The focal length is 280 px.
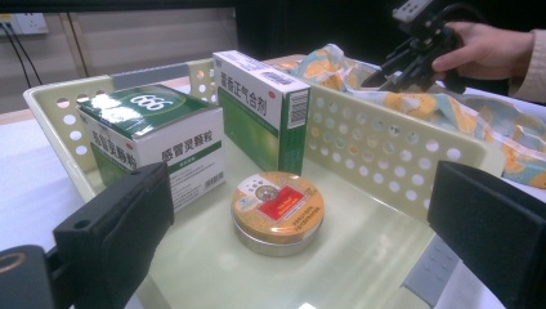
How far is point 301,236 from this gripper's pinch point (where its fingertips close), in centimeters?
9.5

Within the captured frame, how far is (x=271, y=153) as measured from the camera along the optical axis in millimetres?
260

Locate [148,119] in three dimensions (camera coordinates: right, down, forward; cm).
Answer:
(-8.9, -2.6, 19.9)

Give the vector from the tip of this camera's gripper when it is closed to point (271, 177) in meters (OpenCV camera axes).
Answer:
(-0.011, 0.011, 0.123)

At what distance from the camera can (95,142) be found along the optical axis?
0.741ft

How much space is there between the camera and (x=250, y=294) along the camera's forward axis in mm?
178

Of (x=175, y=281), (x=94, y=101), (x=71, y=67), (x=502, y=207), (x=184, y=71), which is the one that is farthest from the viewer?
(x=71, y=67)

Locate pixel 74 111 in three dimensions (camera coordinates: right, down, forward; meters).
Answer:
(-0.181, -0.039, 0.252)

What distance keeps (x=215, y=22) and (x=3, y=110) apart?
45.15 inches

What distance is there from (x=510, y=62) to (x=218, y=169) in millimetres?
399

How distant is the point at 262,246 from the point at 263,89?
128 millimetres

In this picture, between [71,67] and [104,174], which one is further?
[71,67]

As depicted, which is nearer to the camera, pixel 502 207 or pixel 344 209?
pixel 502 207

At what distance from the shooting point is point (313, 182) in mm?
275

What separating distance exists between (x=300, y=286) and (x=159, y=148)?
134mm

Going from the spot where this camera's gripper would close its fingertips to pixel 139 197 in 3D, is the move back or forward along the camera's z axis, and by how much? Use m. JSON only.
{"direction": "back", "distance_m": 0.041}

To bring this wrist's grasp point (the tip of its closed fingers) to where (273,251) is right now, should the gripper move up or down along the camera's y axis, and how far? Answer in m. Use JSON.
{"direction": "down", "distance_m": 0.061}

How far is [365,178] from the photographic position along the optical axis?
10.24 inches

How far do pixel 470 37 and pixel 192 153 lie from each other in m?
0.39

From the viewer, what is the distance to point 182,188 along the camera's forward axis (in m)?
0.22

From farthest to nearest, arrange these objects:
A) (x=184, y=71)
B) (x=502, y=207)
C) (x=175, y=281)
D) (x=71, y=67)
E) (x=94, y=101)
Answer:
(x=71, y=67) > (x=184, y=71) > (x=94, y=101) > (x=175, y=281) > (x=502, y=207)

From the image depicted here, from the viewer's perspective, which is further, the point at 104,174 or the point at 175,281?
the point at 104,174

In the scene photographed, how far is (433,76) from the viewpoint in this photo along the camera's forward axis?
39.4 cm

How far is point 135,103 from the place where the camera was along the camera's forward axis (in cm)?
21.9

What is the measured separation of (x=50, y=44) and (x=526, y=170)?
5.244 feet

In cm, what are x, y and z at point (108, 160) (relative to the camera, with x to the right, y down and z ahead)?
(-13.2, 0.4, 22.3)

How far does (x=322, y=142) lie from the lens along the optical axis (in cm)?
28.3
